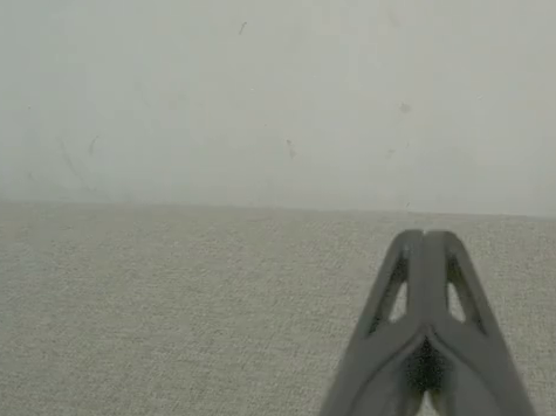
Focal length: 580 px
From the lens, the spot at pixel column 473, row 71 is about 51 cm away.
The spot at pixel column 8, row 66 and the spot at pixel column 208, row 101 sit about 22 cm from each other.
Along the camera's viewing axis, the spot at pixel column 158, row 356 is 33 cm out.
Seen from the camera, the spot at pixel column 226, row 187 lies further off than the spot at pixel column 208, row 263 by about 26 cm.
